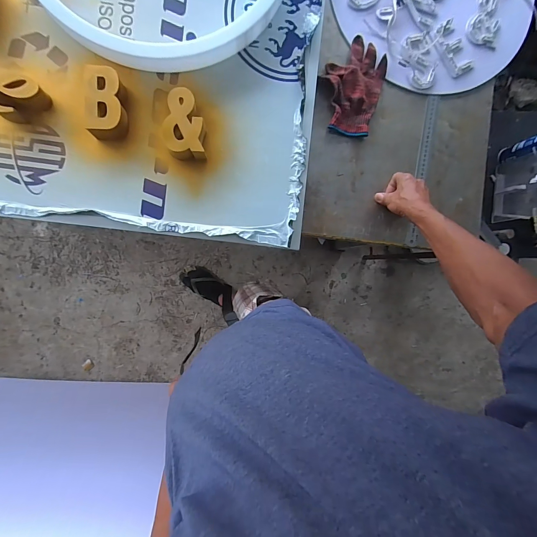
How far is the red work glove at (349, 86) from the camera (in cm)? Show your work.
Opposite edges: (362, 37), (333, 132)
Physical size ~ 20.3 cm
Size in pixels = sqrt((362 - 333)**2 + (132 - 37)**2) = 99 px
Focal length ~ 300 px
Depth = focal length * physical size / size in pixels = 300 * 20.3 / 99 = 61.5 cm
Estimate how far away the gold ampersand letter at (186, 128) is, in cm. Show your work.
Opposite edges: (182, 86), (184, 160)
Physical size ~ 13.4 cm
Size in pixels = sqrt((184 - 182)**2 + (160 - 86)**2) = 74 px
Depth = focal length * physical size / size in pixels = 300 * 13.4 / 74 = 54.3 cm
